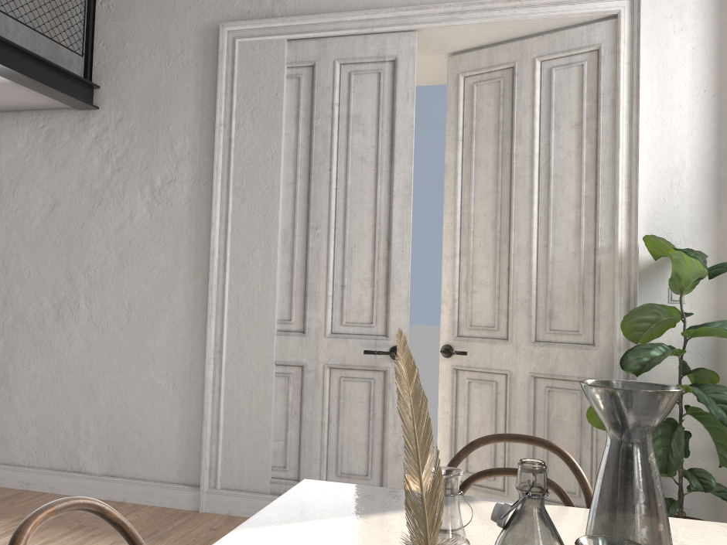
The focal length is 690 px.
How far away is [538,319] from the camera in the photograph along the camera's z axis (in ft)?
12.5

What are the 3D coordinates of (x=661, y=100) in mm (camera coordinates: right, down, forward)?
(1527, -880, 3540)

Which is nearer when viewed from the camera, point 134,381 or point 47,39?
point 134,381

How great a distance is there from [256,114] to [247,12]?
0.64 m

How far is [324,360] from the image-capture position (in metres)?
3.94

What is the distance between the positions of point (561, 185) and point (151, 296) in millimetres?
2509

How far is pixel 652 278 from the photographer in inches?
138

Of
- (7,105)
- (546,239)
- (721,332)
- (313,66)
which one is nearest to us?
(721,332)

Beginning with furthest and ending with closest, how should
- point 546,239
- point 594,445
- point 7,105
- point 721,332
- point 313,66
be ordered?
point 7,105 > point 313,66 > point 546,239 > point 594,445 > point 721,332

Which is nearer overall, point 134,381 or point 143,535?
point 143,535

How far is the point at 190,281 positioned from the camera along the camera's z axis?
4.15 meters

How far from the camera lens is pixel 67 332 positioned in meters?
4.35

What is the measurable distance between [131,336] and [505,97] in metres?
2.68

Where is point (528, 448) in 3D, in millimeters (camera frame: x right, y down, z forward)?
(908, 970, 3790)

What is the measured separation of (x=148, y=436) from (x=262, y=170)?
1.76 m

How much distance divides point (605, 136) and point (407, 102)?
1087mm

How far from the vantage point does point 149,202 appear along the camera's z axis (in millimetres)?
4251

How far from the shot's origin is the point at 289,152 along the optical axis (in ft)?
13.4

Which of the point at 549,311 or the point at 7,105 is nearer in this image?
the point at 549,311

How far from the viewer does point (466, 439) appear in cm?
404

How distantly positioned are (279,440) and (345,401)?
464 mm

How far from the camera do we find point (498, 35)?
3.96 m

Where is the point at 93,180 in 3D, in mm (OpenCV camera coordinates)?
(-1726, -589, 4361)
